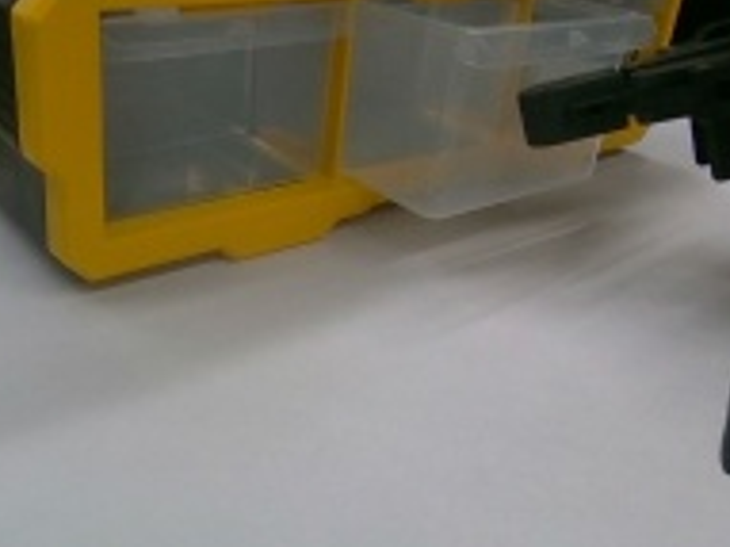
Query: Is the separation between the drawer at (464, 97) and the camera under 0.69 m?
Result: yes
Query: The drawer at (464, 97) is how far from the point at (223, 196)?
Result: 0.108 m
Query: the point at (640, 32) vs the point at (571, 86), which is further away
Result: the point at (640, 32)
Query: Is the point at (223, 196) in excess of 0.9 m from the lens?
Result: no
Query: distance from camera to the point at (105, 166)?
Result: 0.302 m
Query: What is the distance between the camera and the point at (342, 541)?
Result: 0.227 m
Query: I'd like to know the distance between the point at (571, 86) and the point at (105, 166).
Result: 0.185 m
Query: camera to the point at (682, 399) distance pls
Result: 0.311 m
